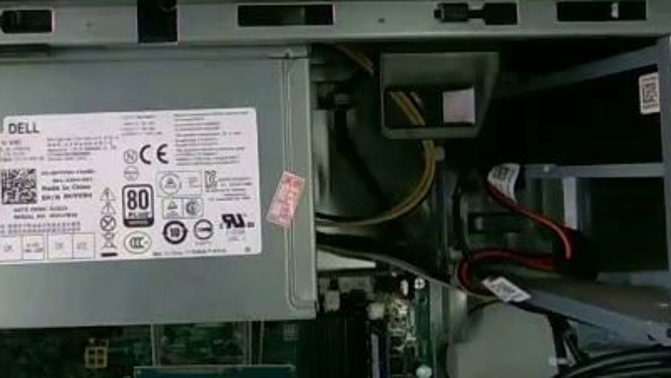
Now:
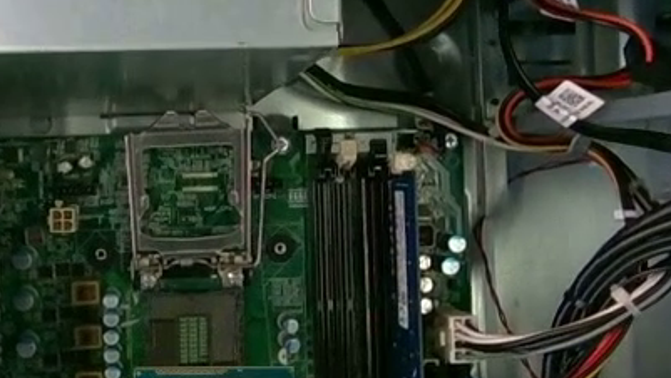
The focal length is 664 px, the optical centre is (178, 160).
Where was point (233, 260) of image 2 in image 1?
out of view
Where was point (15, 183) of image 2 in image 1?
hidden
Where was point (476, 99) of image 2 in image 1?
[441, 244]
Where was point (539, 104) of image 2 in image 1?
[484, 283]
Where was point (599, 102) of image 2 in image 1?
[527, 296]
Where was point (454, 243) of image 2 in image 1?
[421, 371]
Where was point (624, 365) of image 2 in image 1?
out of view
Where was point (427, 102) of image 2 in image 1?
[400, 252]
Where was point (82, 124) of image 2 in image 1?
hidden
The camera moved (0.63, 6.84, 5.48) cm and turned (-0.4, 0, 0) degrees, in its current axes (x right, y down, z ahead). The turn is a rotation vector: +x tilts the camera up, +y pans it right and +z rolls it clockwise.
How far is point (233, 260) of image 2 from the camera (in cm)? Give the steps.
Match in image 1: out of view, so can't triangulate
Depth by eye ≈ 27.4 cm
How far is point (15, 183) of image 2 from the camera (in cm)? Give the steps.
Match in image 1: hidden, so can't triangulate
Depth by eye ≈ 27.6 cm
